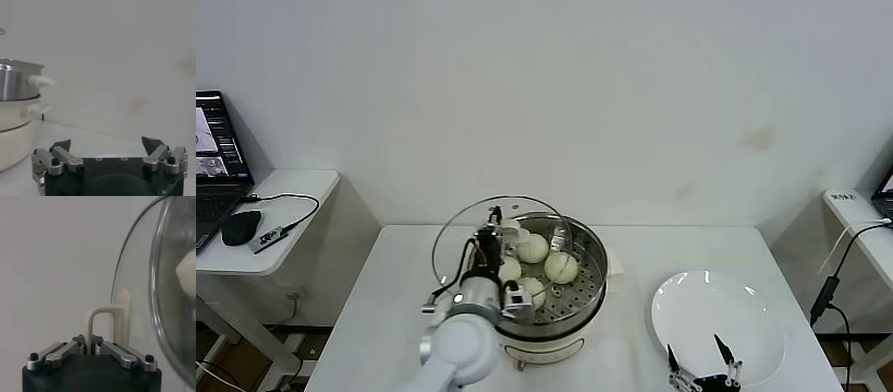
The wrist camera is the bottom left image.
Query: How far does the camera sit from the spot at pixel (23, 298) in centimeters? Round it.
Result: 51 centimeters
Query: the depth at the spot at pixel (4, 313) in centimeters? Round it.
Result: 51 centimeters
Query: Estimate, in the real 3D scene, the distance from the spot at pixel (4, 313) to the spot at pixel (65, 290). In centimeters, please. Round it.
Result: 20 centimeters
